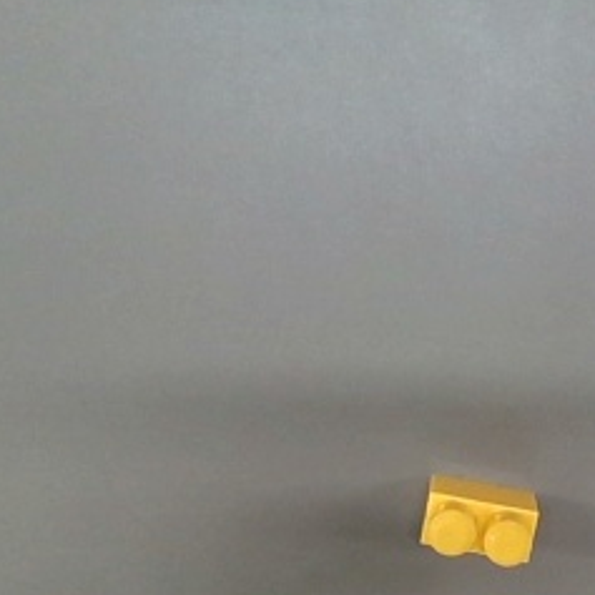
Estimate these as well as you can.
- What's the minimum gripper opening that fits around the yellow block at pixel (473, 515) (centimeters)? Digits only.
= 4.2
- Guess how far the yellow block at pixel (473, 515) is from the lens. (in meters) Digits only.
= 0.540
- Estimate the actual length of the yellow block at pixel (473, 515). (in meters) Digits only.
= 0.063
